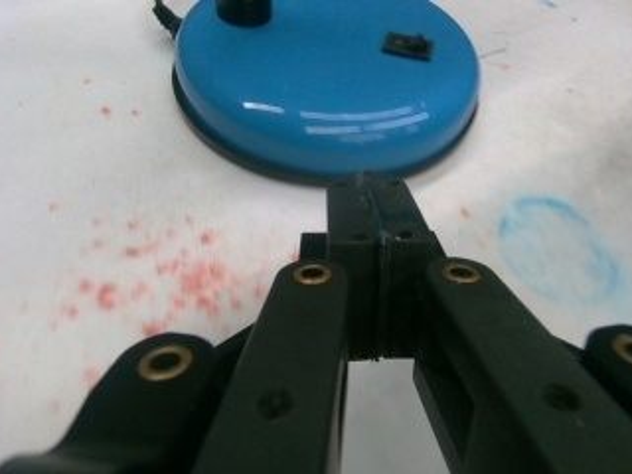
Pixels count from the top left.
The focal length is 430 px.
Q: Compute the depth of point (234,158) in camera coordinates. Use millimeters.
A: Approx. 175 millimeters
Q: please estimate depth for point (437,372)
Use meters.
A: Approx. 0.078 meters
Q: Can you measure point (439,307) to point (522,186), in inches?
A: Approx. 5.1 inches
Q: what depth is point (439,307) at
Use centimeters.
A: Approx. 7.1 centimeters
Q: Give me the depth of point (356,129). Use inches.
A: Approx. 6.3 inches
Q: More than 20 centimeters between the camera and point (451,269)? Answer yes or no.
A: No
